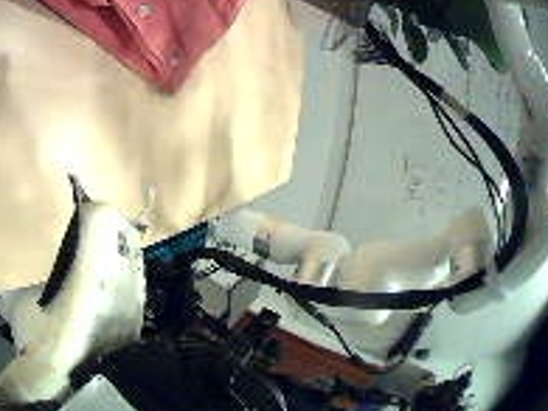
what is distance of the spot at pixel (406,133) to the camera
Answer in cm.
101.2 centimeters.
Tell me the distance from the camera to the spot at pixel (167,74). Answer in cm.
19.1 centimeters.
Would you say the spot at pixel (248,294) or the spot at pixel (49,1) is farther from the camera?
The spot at pixel (248,294).
Say whether the spot at pixel (296,220) is located less than 88 centimeters from the camera that shot this.
Nope.
From where this photo was taken, how far away is the spot at pixel (88,9) in cm?
8.7 centimeters.
